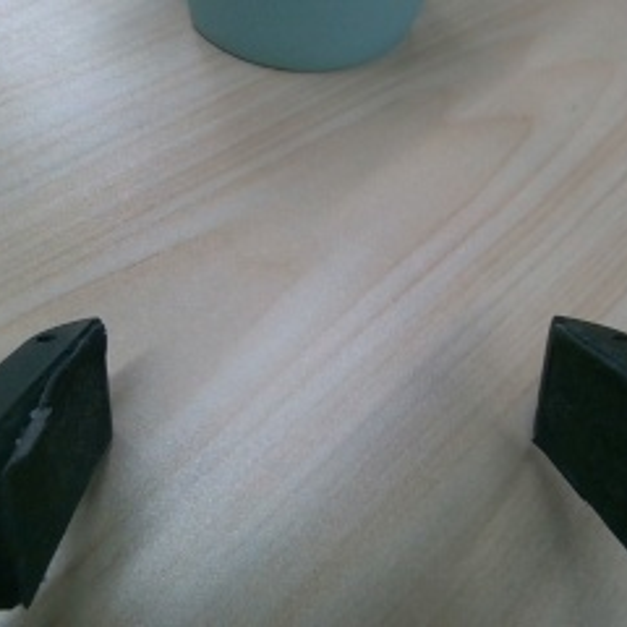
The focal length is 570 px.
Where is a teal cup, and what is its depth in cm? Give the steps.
Position in the image: (301, 35)
Endpoints: (205, 35), (403, 35)
Size in pixels = 403 - 205 = 198 px
Physical size ≈ 5.4 cm
Depth = focal length × physical size / size in pixels = 570 × 5.4 / 198 = 15.5 cm
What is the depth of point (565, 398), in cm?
8.4
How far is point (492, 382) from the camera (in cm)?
11.2
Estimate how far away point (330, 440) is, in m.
0.10
